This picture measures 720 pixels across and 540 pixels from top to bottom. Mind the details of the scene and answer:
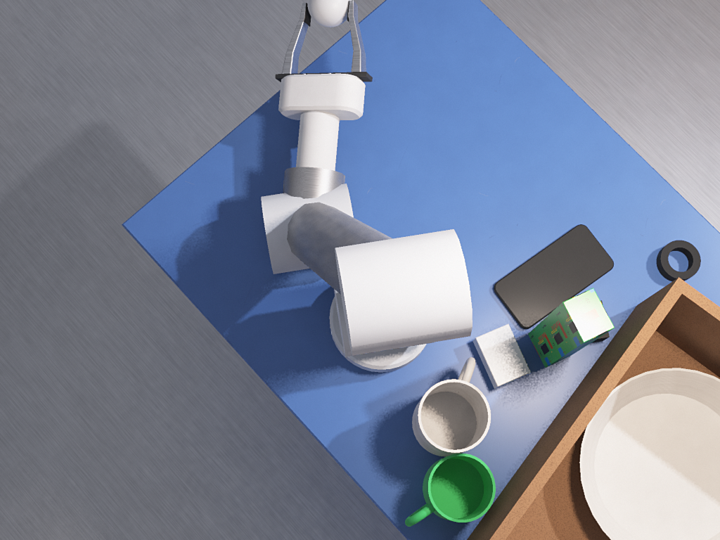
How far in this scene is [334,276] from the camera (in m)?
1.001

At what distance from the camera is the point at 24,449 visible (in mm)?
1976

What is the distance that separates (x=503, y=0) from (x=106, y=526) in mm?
1346

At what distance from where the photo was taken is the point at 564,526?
4.093 ft

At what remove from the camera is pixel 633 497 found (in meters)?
1.252

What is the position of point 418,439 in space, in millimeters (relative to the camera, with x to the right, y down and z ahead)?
(72, 207, 1250)

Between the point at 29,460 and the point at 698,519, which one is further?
the point at 29,460

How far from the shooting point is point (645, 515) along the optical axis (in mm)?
1248

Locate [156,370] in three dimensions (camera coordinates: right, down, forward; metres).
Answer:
(-0.399, 0.198, 2.012)

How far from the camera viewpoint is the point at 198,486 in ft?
6.446

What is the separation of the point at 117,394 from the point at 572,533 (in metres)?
1.055

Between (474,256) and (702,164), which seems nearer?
(474,256)

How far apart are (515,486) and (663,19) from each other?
1365 millimetres

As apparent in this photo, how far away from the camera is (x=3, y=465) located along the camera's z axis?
1.969 m

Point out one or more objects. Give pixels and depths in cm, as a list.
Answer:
- box (570,328): 110.6 cm

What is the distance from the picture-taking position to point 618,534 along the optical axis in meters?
1.221

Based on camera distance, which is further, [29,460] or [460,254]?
[29,460]

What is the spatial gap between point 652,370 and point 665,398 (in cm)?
5.7
